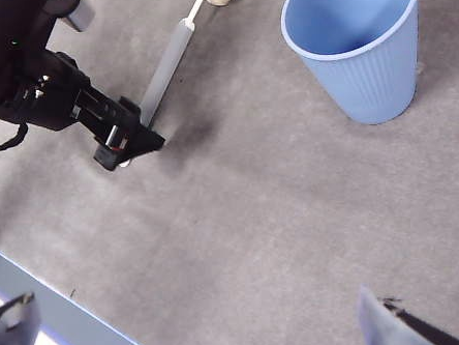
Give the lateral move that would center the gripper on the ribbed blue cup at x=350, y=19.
right 109 millimetres
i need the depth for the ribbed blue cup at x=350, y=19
roughly 347 millimetres
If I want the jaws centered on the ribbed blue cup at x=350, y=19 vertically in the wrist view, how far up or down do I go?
up 82 millimetres
